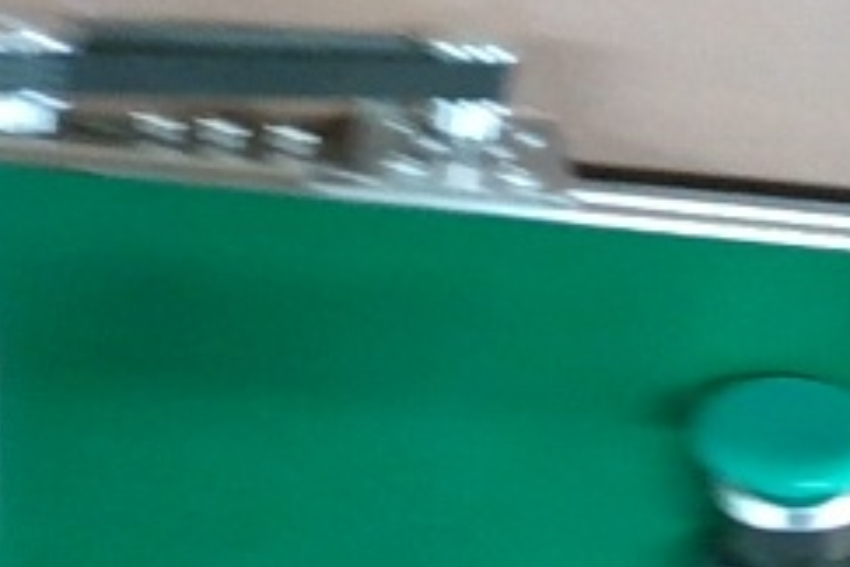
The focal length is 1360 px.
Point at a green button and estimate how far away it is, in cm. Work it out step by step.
Pixel: (785, 439)
Opposite edges: (794, 379), (794, 505)
Span in pixels = 505 − 379 = 126 px
Actual span ≈ 2.6 cm
Distance from the camera = focal length × actual span / span in pixels = 1360 × 2.6 / 126 = 28.1 cm
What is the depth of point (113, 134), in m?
0.297
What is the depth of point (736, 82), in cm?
34.3
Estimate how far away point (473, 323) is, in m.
0.292
